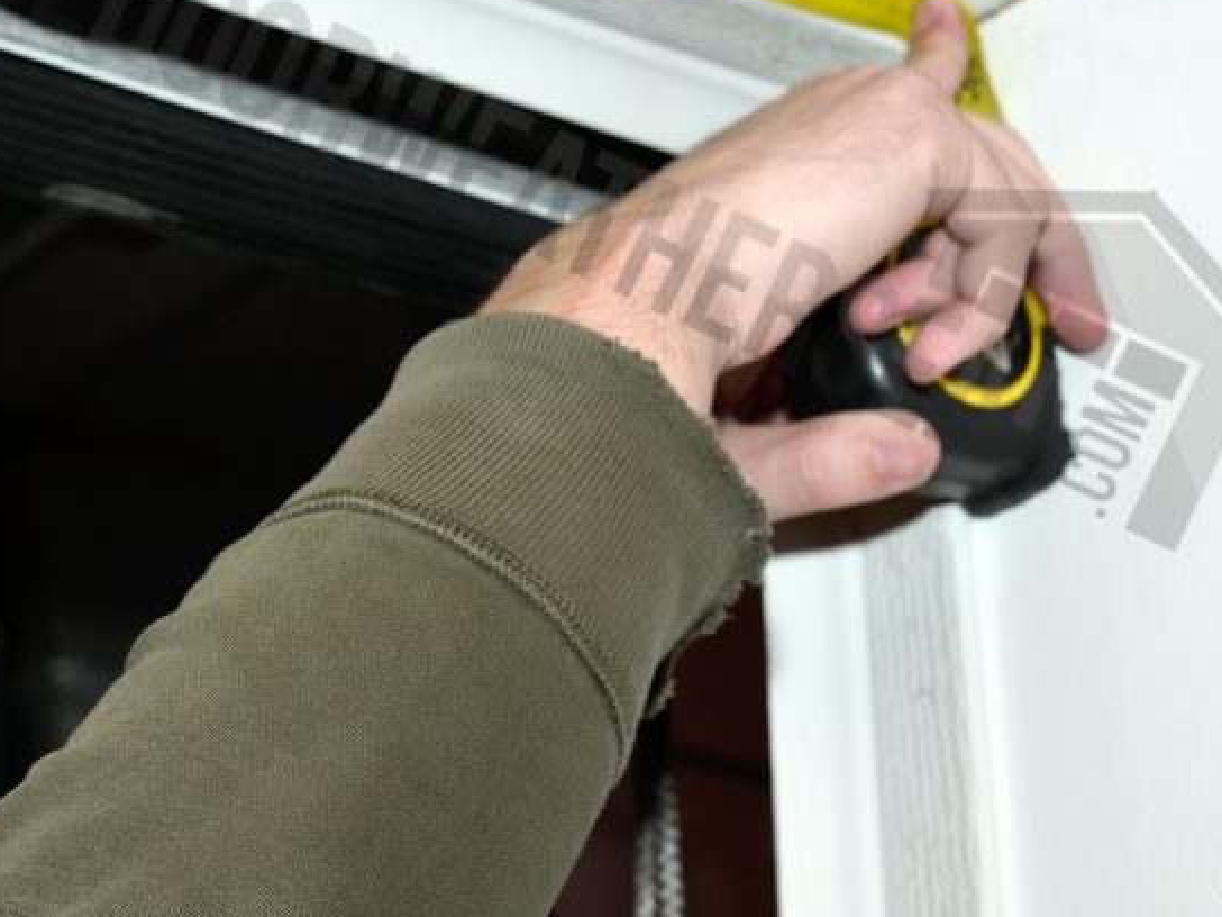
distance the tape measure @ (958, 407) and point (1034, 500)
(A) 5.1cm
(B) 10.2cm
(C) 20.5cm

A

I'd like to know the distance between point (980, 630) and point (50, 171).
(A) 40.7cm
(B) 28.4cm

B

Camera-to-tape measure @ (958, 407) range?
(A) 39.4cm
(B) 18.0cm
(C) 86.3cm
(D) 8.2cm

C

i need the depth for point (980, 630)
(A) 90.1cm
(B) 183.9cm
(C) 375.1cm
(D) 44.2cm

A

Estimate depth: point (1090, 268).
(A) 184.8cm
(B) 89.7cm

B

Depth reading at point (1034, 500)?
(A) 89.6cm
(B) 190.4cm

A

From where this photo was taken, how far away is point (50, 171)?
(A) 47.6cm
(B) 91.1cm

B

